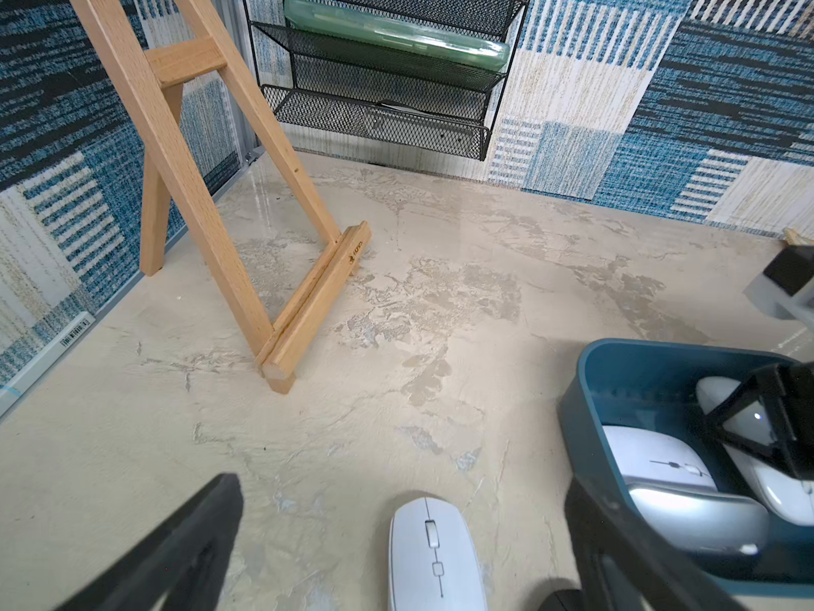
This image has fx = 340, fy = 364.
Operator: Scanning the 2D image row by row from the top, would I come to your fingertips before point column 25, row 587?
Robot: yes
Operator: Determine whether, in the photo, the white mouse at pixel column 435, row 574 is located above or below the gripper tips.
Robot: below
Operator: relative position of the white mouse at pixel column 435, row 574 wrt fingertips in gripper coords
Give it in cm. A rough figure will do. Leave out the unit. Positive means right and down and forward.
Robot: [2, 14, 5]
